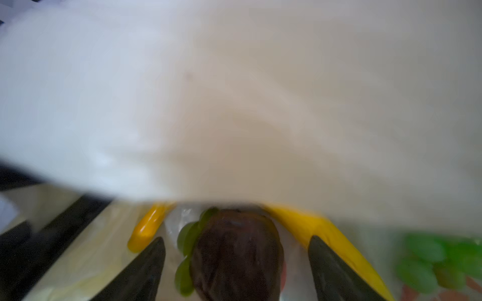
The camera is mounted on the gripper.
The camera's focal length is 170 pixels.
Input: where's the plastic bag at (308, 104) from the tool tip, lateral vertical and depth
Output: right by 6.7 cm, up by 5.2 cm and forward by 10.0 cm
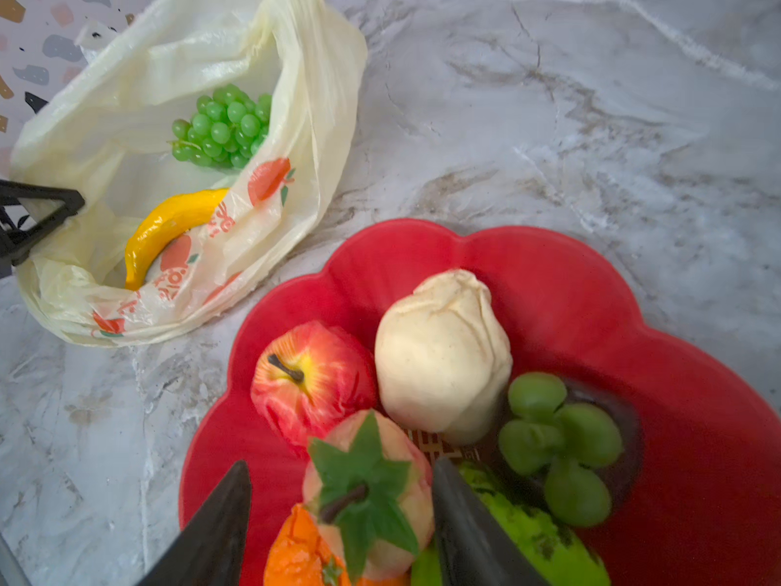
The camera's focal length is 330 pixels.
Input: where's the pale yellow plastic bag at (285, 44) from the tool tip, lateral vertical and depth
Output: left by 4.2 cm, up by 12.7 cm and forward by 21.2 cm
